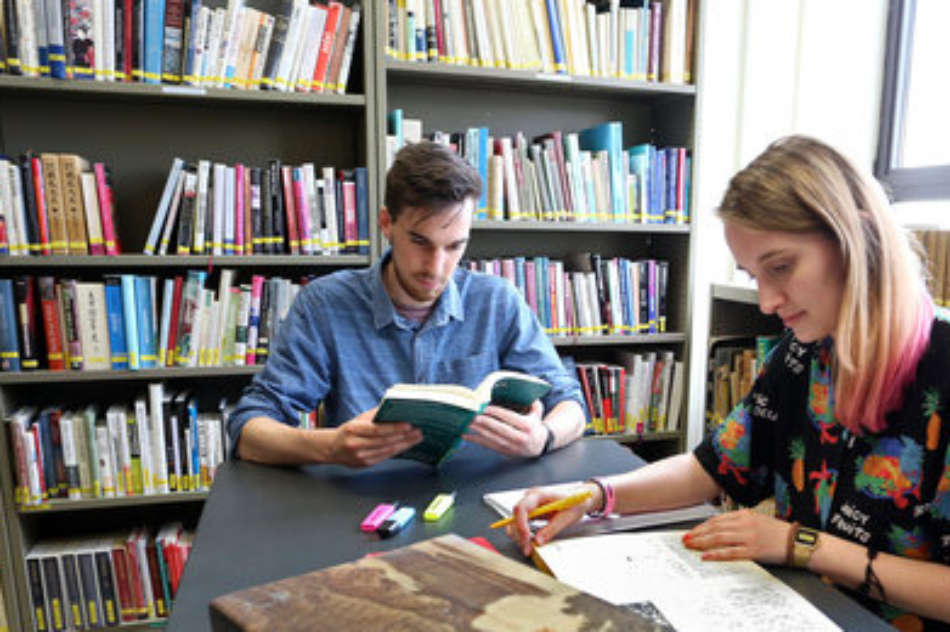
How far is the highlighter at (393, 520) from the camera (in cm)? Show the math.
Endpoints: (381, 538), (412, 507)
Real span ≈ 6.2 cm
Span in pixels = √((412 − 381)² + (538 − 507)²) = 44 px
Focal length ≈ 820 px
Depth = focal length × real span ÷ span in pixels = 820 × 6.2 ÷ 44 = 115.5 cm
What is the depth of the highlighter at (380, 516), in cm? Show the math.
Endpoints: (390, 502), (362, 532)
Real span ≈ 5.8 cm
Span in pixels = √((390 − 362)² + (532 − 502)²) = 41 px
Depth = focal length × real span ÷ span in pixels = 820 × 5.8 ÷ 41 = 116.0 cm
